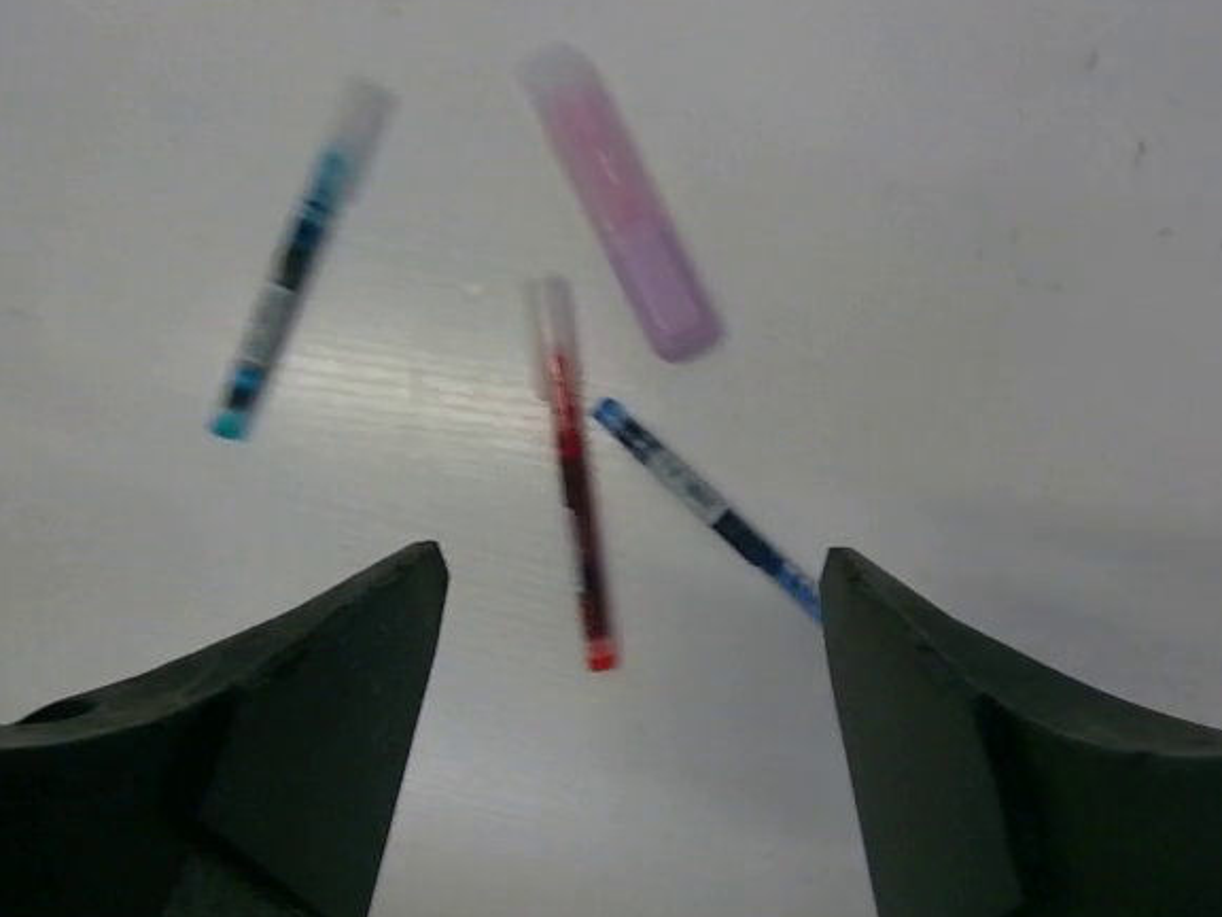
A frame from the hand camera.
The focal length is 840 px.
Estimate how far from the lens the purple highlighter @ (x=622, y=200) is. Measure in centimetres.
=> Close to 29.9 centimetres.
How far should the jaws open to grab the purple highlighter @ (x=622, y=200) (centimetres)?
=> Close to 2.7 centimetres.
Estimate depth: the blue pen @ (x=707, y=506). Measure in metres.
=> 0.290 metres or so.
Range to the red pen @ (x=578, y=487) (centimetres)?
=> Roughly 29.3 centimetres.
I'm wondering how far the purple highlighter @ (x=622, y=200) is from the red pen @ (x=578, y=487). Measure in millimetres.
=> roughly 104 millimetres
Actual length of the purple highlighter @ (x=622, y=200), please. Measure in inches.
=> I'd say 5.0 inches.
